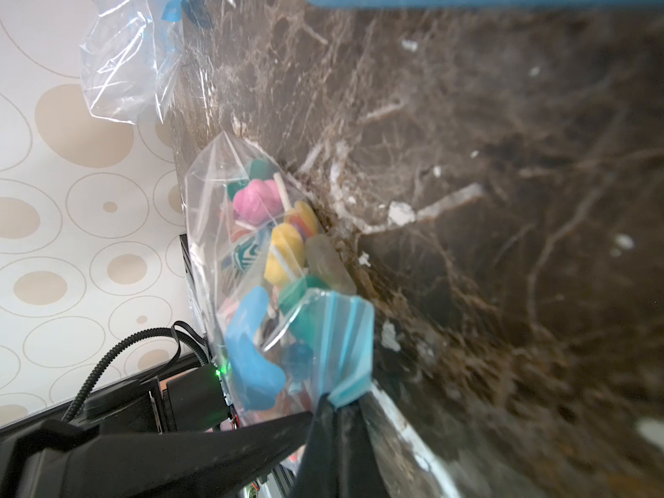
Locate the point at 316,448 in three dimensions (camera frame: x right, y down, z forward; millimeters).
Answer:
(-4, 46, 70)

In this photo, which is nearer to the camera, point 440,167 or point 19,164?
point 440,167

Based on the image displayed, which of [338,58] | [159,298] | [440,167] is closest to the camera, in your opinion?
[440,167]

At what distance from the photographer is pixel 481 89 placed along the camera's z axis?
0.055 metres

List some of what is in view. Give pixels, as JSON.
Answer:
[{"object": "full bag", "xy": [208, 202]}]

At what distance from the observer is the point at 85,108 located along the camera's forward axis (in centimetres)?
39.4

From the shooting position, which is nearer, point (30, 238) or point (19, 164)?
point (19, 164)

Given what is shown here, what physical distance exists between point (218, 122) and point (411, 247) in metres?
0.183

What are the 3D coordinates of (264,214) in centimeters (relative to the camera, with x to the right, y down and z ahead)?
(-2.8, -1.4, 11.7)

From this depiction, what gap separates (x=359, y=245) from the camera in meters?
0.097

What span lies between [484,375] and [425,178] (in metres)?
0.047

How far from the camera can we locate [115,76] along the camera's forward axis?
0.225 meters

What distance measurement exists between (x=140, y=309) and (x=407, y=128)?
2.085 feet

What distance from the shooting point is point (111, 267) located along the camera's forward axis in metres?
0.492

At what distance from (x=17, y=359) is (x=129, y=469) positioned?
0.593 meters

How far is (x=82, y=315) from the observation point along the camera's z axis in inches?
19.59

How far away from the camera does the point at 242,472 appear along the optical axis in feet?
0.359

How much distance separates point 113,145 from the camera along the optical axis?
0.427 meters
